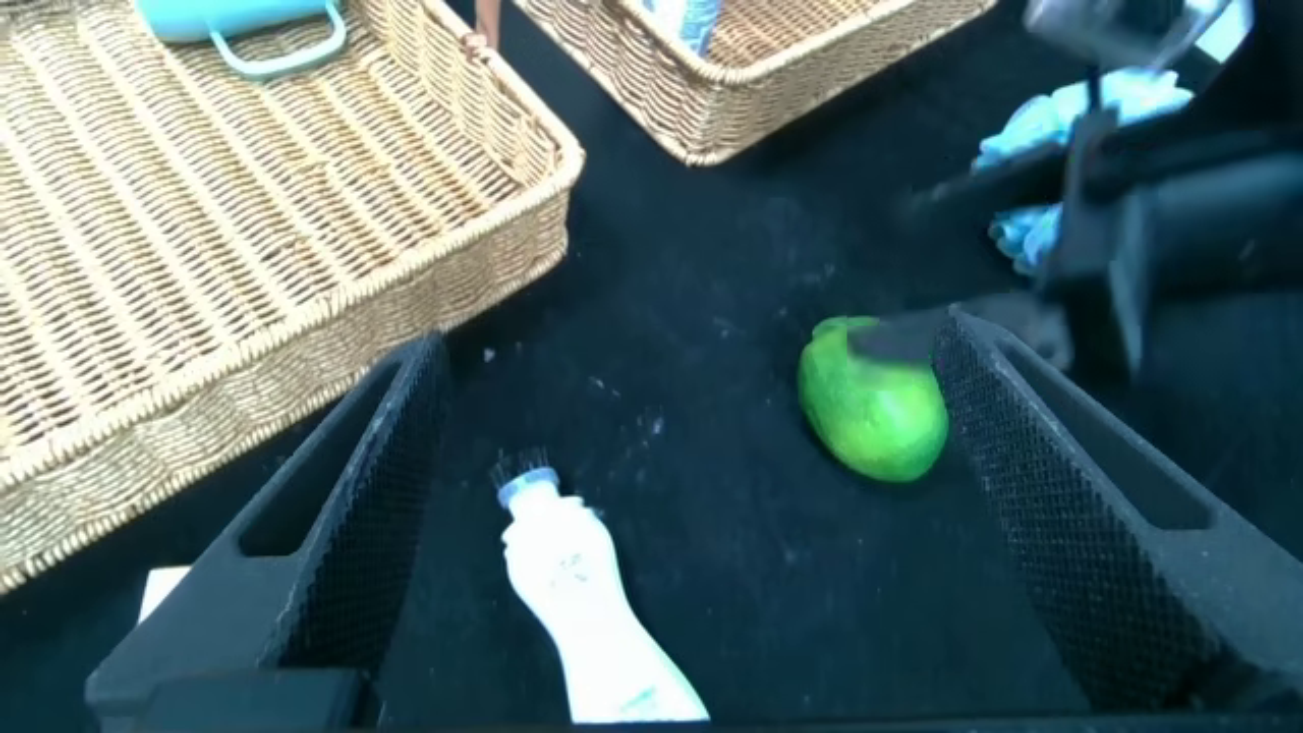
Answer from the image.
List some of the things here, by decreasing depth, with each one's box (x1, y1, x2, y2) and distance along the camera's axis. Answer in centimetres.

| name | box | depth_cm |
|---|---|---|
| light blue scrunchie | [973, 69, 1193, 275] | 38.7 |
| wicker basket | [517, 0, 996, 165] | 37.2 |
| wicker basket | [0, 0, 582, 593] | 31.4 |
| green fruit | [798, 318, 949, 483] | 29.2 |
| white plastic bottle | [499, 466, 709, 723] | 25.6 |

